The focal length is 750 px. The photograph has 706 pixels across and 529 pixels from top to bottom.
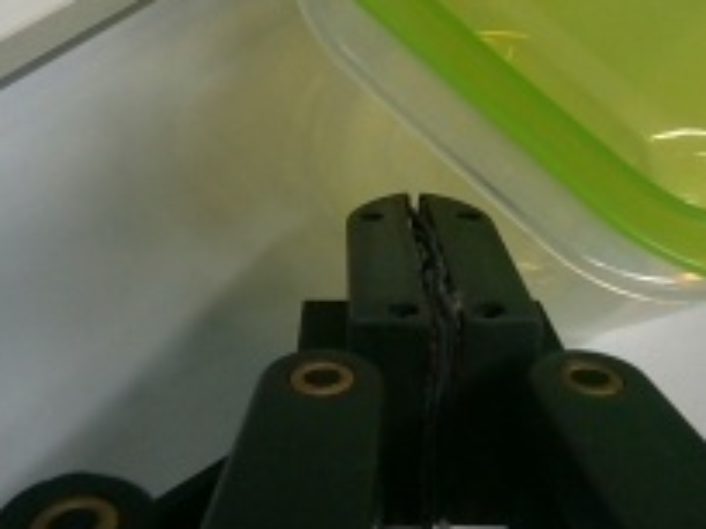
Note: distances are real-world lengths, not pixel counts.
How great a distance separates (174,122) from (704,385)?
109mm

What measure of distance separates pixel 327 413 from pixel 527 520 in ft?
0.083

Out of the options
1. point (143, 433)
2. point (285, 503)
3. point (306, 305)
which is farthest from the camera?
point (143, 433)

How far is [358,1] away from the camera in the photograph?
0.313 ft

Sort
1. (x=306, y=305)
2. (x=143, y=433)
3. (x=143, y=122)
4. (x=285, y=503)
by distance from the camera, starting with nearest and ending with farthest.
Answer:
(x=285, y=503) < (x=306, y=305) < (x=143, y=433) < (x=143, y=122)

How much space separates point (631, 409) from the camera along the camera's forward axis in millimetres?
69

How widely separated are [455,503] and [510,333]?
0.019m

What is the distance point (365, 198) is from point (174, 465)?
58 millimetres

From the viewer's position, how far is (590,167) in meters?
0.092

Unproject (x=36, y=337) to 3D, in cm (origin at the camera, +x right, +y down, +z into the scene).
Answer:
(-4.8, 1.1, 11.3)

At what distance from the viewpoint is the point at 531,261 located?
0.441 feet

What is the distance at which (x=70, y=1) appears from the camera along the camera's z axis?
12.7 centimetres

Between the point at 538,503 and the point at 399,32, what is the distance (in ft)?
0.189

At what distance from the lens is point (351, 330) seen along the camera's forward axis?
3.09 inches

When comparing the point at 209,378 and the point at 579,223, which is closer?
the point at 579,223

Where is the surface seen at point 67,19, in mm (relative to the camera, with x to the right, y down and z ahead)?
(-50, -43, 129)

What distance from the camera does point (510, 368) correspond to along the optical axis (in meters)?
0.079

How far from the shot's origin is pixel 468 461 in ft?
0.263

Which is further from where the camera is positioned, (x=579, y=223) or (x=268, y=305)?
(x=268, y=305)

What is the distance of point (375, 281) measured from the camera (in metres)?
0.085

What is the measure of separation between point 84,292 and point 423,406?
2.51 inches

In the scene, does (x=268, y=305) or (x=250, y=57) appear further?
(x=250, y=57)

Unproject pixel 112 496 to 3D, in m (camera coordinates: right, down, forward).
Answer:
(-0.019, 0.018, 0.060)
